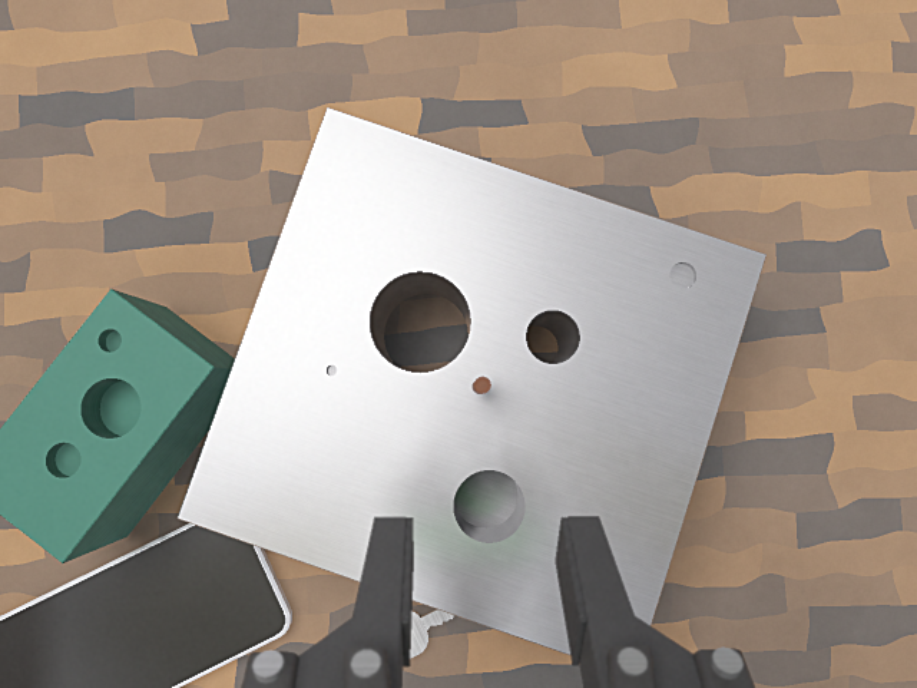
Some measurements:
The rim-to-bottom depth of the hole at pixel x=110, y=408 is 17 mm.
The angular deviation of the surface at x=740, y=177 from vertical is 90°.
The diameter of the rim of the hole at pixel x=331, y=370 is 5 mm.
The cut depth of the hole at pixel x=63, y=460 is 8 mm.
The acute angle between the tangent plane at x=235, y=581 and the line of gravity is 90°.
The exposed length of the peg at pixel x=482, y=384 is 33 mm.
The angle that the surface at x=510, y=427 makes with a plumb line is 90°.
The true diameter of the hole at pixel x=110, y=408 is 26 mm.
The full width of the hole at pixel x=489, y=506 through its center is 31 mm.
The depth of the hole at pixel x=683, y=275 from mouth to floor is 3 mm.
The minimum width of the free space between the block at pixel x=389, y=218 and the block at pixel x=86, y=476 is 9 mm.
